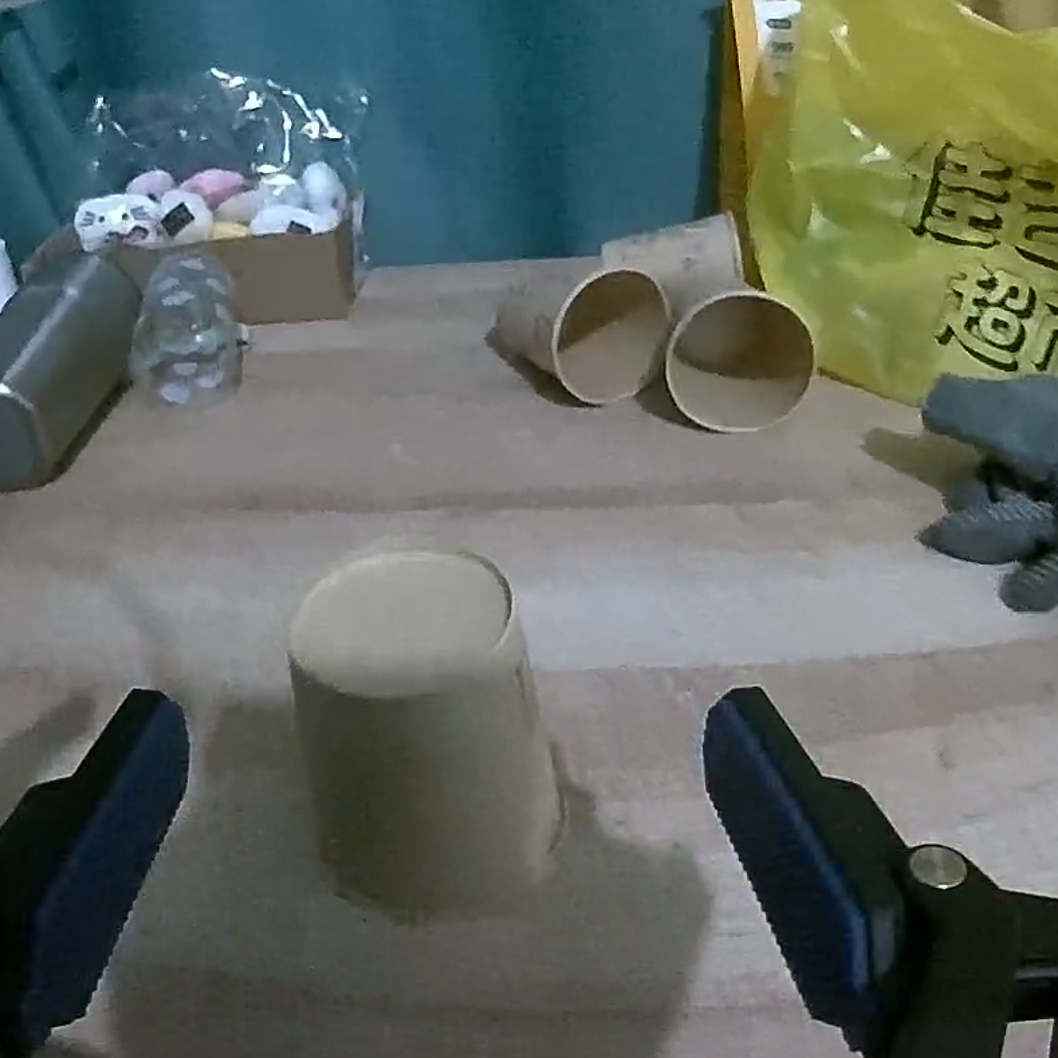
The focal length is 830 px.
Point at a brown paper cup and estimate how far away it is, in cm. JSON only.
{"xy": [416, 708], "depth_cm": 16.3}
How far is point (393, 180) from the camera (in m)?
0.634
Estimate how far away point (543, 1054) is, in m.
0.159
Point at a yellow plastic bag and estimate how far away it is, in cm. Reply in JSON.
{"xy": [967, 193], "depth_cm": 35.5}
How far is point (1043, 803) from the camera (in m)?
0.185
